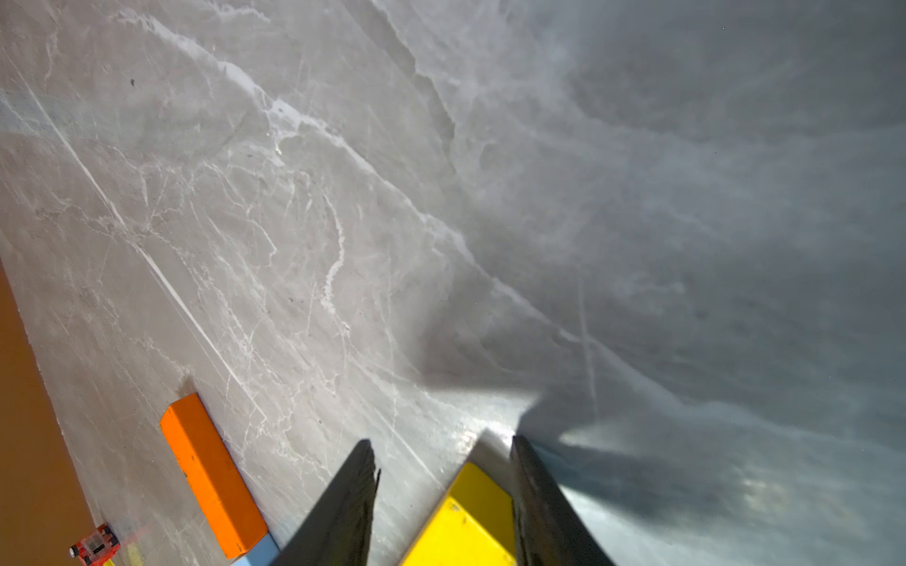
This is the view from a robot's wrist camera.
**What lateral offset do the fingertips have to make up to be aligned with the light blue block at (x=265, y=547)?
A. left 10cm
B. right 10cm**
A.

**How much do the fingers need to go left or right to get in line with the orange block at (x=203, y=456)?
A. right 14cm
B. left 14cm**
B.

**By how much should the gripper move forward to bring its tips level with the light blue block at (x=265, y=547)?
A. 7cm
B. 5cm
C. 2cm
D. 3cm**
D.

**How far forward is the orange block at (x=203, y=456), measured from the fingertips along where the gripper points?
A. 8cm
B. 6cm**
B.

**What is the Euclidean distance from the gripper fingertips to the yellow block at (x=467, y=533)?**
2cm

